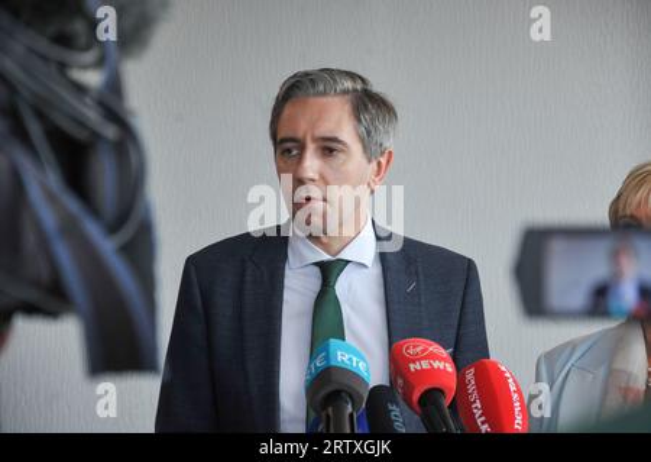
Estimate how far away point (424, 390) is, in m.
2.648
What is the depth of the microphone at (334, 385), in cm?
258.8
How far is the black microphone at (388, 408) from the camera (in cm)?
262.6
